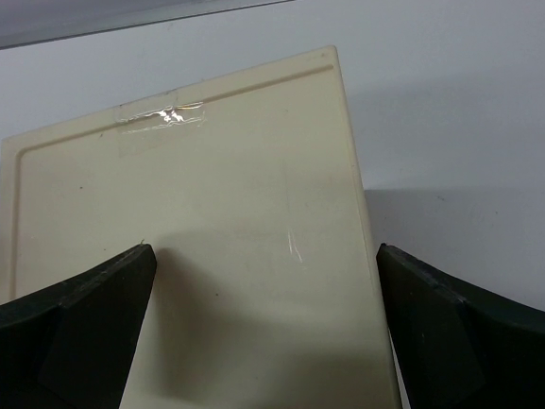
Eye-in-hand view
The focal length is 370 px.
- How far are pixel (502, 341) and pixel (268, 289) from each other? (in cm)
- Around 8.3 centimeters
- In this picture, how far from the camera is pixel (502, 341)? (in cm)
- Around 6.8 centimeters
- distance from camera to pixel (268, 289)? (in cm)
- Around 13.9 centimeters
